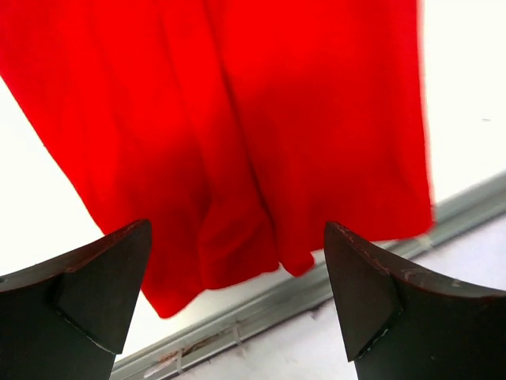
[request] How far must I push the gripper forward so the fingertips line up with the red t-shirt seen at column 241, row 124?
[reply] 2.3 in.
